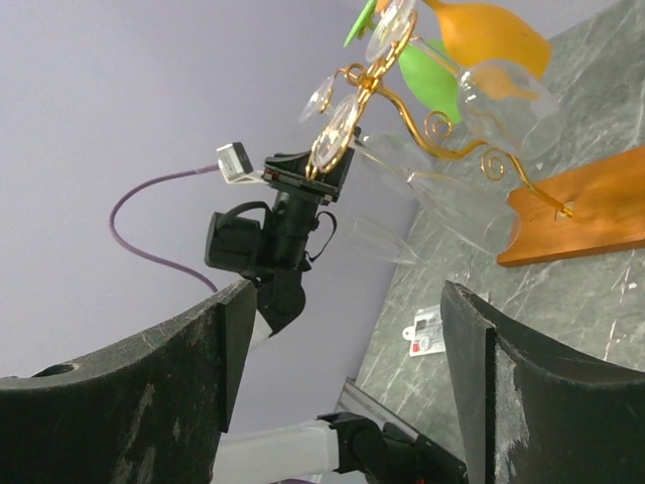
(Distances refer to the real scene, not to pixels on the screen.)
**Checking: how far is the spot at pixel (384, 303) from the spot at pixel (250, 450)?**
The 3D distance between the spot at pixel (384, 303) and the spot at pixel (250, 450) comes to 45 centimetres.

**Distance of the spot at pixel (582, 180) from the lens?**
The spot at pixel (582, 180) sits 52 centimetres from the camera.

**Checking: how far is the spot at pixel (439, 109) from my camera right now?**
Looking through the camera, the spot at pixel (439, 109) is about 52 centimetres away.

